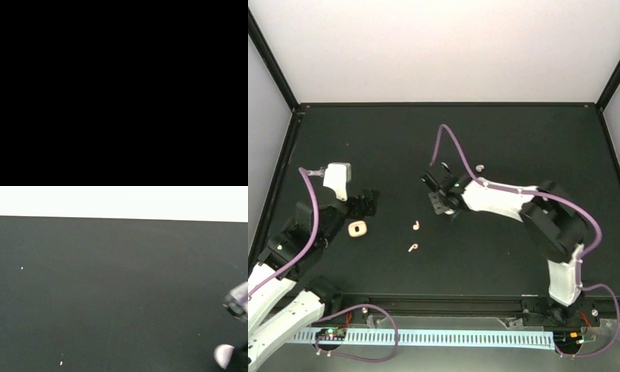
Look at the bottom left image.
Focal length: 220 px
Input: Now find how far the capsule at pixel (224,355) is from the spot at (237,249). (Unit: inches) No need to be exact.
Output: 15 inches
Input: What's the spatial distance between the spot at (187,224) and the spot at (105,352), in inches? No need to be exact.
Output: 18 inches
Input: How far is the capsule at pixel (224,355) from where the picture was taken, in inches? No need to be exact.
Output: 12 inches
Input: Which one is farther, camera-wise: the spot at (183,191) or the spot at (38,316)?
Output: The spot at (183,191)
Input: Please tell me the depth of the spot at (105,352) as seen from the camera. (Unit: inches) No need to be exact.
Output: 14 inches
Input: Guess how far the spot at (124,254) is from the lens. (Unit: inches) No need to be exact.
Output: 21 inches
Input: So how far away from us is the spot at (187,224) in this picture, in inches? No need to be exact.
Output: 25 inches
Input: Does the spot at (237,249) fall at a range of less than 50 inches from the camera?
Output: Yes
